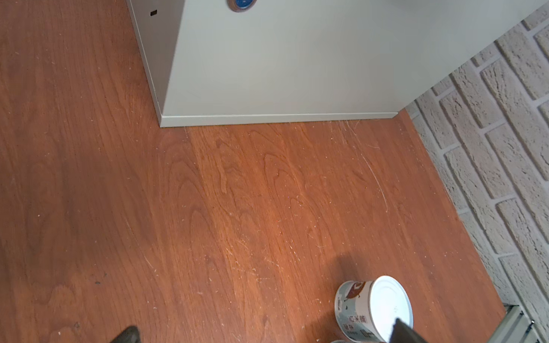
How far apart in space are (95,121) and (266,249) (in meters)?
0.246

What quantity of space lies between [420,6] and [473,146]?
45.0 cm

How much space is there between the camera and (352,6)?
0.270m

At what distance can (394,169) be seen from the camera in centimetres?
54.9

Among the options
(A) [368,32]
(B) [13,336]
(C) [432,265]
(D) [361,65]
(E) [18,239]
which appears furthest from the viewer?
(C) [432,265]

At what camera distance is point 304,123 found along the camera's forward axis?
18.27 inches

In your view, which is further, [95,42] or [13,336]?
[95,42]

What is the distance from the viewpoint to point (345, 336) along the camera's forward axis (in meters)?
0.328

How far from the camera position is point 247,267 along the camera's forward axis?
0.301 metres

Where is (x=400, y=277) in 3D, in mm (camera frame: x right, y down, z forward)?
(216, 171, 428)

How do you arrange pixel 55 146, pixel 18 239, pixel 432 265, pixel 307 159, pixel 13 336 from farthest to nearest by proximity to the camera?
1. pixel 432 265
2. pixel 307 159
3. pixel 55 146
4. pixel 18 239
5. pixel 13 336

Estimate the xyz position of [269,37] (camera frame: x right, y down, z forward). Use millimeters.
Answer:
(-6, -124, 264)

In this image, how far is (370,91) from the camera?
1.517 ft

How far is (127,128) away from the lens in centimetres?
30.0

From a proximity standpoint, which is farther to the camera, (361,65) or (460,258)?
(460,258)

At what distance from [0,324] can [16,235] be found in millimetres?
66

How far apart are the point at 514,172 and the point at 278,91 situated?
566mm

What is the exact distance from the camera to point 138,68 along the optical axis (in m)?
0.341

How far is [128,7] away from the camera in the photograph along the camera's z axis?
14.59 inches

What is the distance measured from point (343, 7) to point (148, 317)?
0.344 meters

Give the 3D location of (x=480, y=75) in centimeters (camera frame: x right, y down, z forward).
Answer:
(46.0, -19.8, 60.0)

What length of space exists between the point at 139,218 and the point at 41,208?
83 mm

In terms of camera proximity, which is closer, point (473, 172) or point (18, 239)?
point (18, 239)
